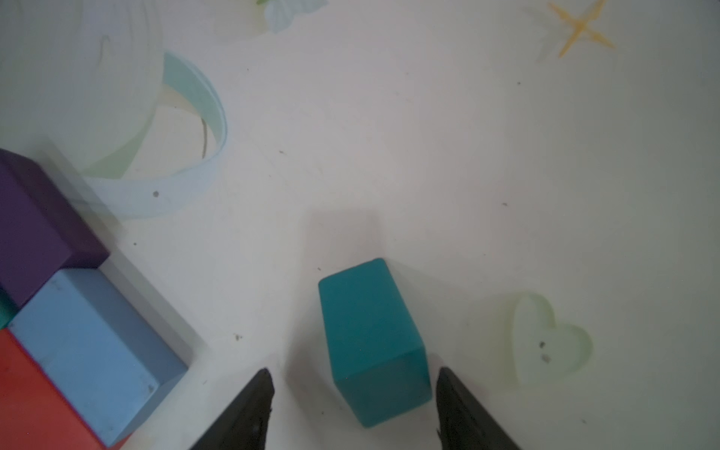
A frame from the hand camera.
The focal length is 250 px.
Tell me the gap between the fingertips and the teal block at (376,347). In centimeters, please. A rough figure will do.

2

